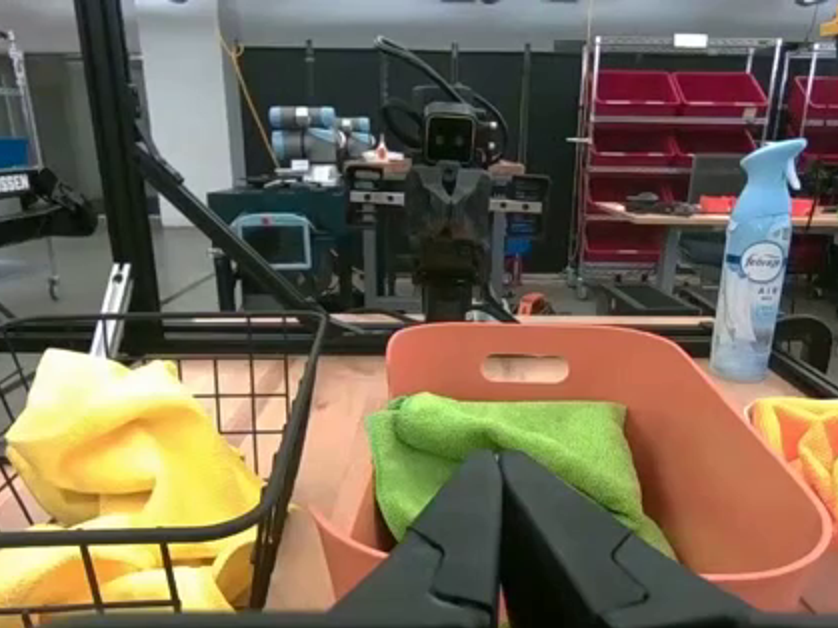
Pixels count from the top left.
To drag the orange tub at pixel <745, 523> away from the centre of the photo, which way should it be pulled, right or left?

right

Gust hitting the spray bottle at pixel <759, 233> on its outward-facing side: would it move left or right in the photo?

left

Sorting detections by x ascending, would the orange tub at pixel <745, 523> come after or before an object sitting exactly at the image centre?

after

